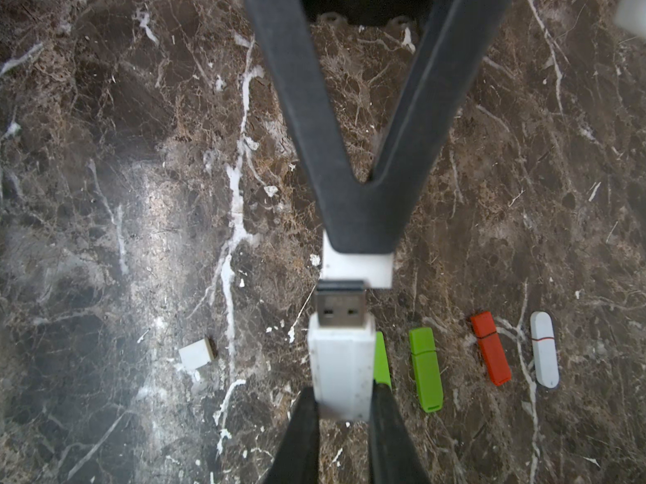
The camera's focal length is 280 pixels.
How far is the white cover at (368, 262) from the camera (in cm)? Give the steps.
Real size ≈ 1.7 cm
Edges: (322, 255), (393, 267)
Size in the image = √((393 - 322)² + (267 - 255)²) = 72 px
Depth = focal length × real size / size in the image = 280 × 1.7 / 72 = 6.6 cm
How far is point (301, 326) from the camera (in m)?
0.214
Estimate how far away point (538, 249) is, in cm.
26.4
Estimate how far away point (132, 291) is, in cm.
19.6
